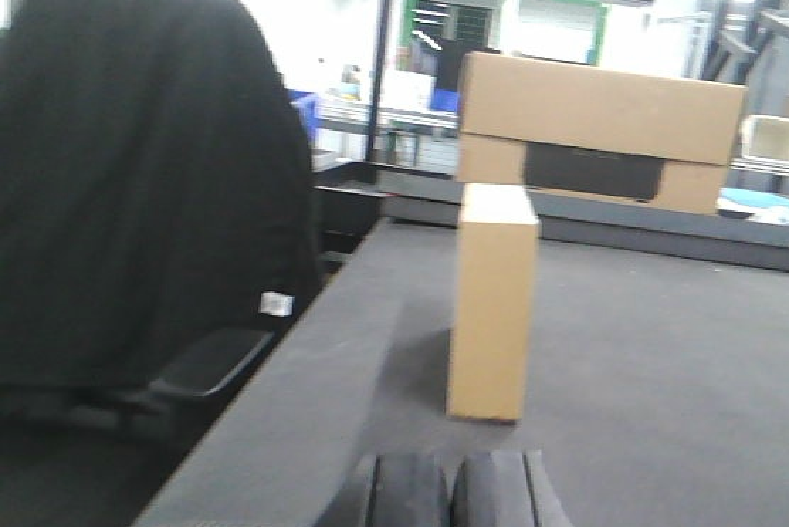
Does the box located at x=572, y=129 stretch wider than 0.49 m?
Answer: no
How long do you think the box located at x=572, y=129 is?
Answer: 0.449 m
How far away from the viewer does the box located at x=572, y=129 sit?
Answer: 1.151 m
